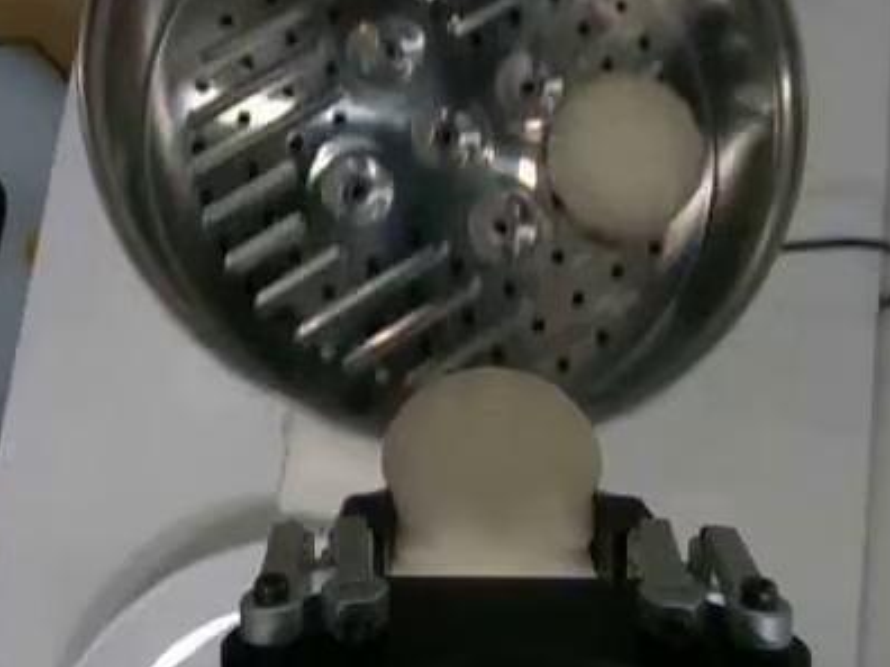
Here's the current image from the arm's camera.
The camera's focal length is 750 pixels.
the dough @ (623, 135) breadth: 7.2 centimetres
